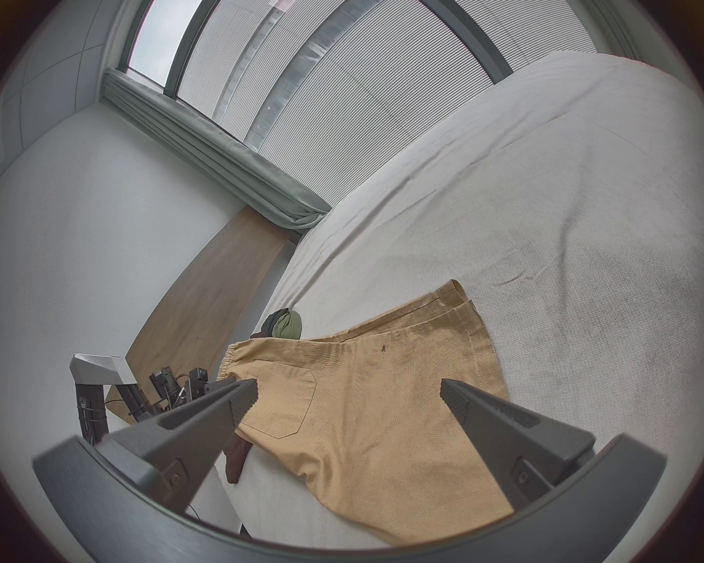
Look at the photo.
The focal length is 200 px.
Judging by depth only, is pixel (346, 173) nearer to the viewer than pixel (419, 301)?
No.
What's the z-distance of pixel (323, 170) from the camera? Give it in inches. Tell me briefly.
Roughly 45.4in from the viewpoint.
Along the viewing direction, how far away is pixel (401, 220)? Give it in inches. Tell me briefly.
Depth: 17.5in.
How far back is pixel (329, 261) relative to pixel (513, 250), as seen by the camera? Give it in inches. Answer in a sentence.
I'd say 17.8in.
